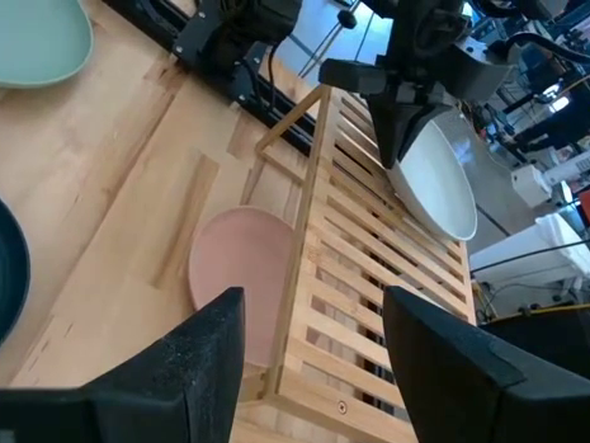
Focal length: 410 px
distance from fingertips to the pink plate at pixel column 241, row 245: 41.4 centimetres
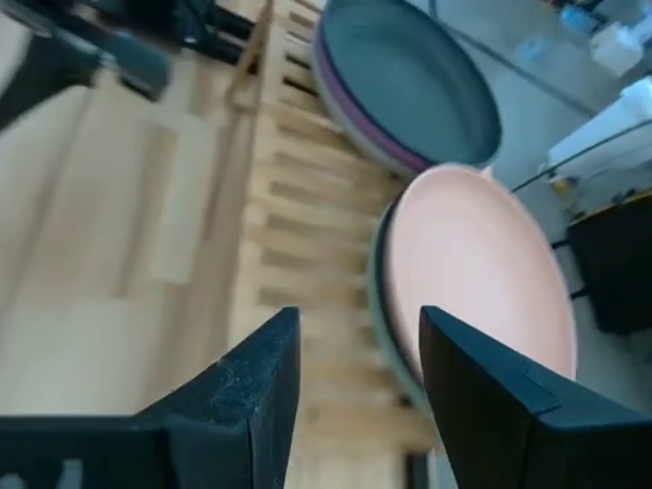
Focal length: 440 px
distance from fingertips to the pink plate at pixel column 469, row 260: 24.9 centimetres
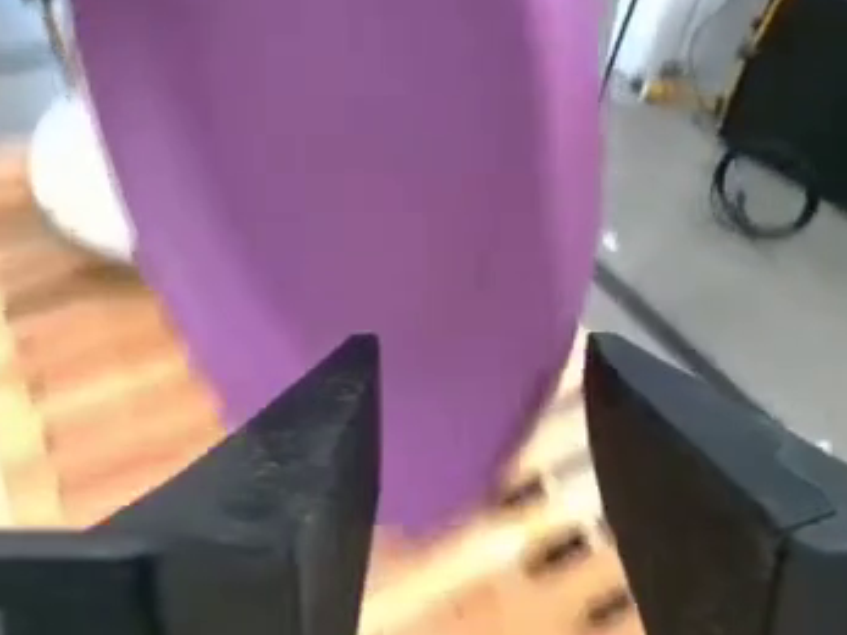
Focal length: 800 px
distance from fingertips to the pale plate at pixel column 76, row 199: 34.7 centimetres
